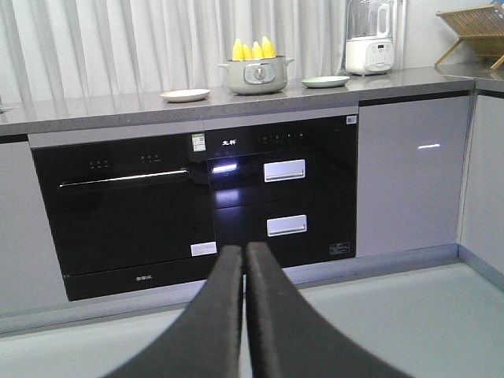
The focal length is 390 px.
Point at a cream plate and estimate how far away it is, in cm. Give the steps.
Pixel: (184, 94)
Edge pixels: (161, 97), (208, 94)
Apparent size = sqrt((208 - 161)**2 + (97 - 94)**2) = 47 px
Actual size ~ 17.5 cm
Depth = focal length * actual size / apparent size = 390 * 17.5 / 47 = 145.2 cm
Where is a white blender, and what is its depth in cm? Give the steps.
Pixel: (370, 43)
Edge pixels: (346, 37), (392, 37)
Apparent size = 392 - 346 = 46 px
Actual size ~ 22.2 cm
Depth = focal length * actual size / apparent size = 390 * 22.2 / 46 = 188.2 cm
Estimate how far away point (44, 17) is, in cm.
176.7
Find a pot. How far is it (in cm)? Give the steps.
Pixel: (253, 76)
Edge pixels: (256, 59), (259, 93)
Apparent size = sqrt((259 - 256)**2 + (93 - 59)**2) = 34 px
Actual size ~ 12.6 cm
Depth = focal length * actual size / apparent size = 390 * 12.6 / 34 = 144.5 cm
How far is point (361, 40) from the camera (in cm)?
182.5
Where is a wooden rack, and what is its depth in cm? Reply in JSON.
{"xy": [478, 25], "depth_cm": 180.2}
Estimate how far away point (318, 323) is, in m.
0.08
